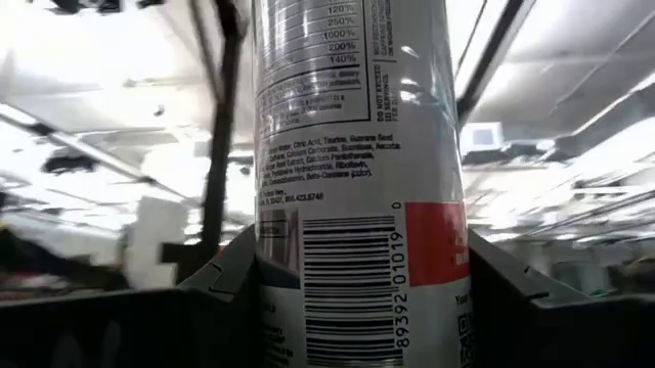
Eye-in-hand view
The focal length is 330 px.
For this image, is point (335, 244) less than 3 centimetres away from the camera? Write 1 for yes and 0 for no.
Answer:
0
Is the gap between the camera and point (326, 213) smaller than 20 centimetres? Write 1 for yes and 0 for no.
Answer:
1
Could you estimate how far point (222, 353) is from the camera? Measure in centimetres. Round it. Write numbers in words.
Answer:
six centimetres
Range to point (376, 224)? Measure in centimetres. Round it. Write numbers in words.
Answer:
seven centimetres
